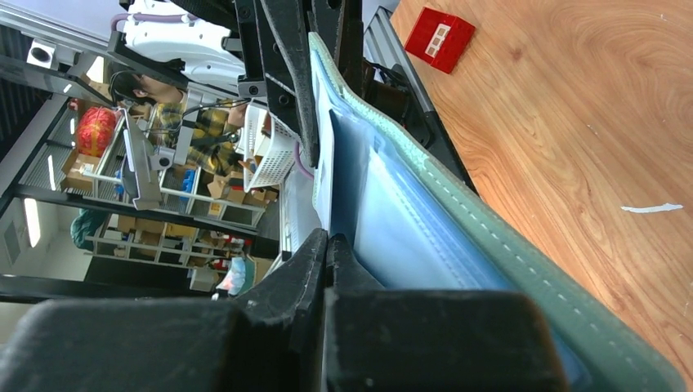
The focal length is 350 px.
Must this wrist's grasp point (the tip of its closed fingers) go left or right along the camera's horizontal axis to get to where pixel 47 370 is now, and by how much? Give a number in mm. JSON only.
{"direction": "left", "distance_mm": 20}

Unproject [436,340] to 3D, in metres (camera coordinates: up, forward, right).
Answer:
(-0.013, 0.031, 0.008)

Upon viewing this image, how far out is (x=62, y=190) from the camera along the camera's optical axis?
13.045ft

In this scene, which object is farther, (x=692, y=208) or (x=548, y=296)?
(x=692, y=208)

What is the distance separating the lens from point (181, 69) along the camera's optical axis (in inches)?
18.82

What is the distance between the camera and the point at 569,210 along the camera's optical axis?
11.25 inches

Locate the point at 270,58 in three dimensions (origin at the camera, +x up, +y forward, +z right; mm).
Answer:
(77, 197, -41)

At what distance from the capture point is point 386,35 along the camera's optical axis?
66.5 cm

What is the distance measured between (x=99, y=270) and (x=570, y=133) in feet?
18.450

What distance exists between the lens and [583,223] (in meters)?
0.273

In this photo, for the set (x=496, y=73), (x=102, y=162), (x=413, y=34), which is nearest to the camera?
(x=496, y=73)

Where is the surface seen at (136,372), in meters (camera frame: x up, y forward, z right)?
(-0.015, 0.030, -0.018)

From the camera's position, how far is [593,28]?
0.985 ft

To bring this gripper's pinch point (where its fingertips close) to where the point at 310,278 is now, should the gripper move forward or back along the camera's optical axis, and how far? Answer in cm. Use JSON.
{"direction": "back", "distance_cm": 5.9}

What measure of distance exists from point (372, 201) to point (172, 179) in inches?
182.63

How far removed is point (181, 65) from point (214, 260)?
5041 millimetres

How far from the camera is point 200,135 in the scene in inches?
58.18

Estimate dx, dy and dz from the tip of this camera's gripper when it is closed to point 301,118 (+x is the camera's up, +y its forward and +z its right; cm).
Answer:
(5.4, 1.5, -1.4)

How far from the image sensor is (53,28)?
0.661m

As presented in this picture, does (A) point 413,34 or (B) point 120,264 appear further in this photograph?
(B) point 120,264

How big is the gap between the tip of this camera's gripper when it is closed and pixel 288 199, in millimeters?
847

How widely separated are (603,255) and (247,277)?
2.779 meters

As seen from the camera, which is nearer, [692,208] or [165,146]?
[692,208]

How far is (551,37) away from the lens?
0.337 meters

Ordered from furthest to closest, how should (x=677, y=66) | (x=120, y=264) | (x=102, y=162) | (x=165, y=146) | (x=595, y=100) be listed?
(x=120, y=264) → (x=102, y=162) → (x=165, y=146) → (x=595, y=100) → (x=677, y=66)

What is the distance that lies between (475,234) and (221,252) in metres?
5.254

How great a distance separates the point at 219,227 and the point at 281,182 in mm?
3494
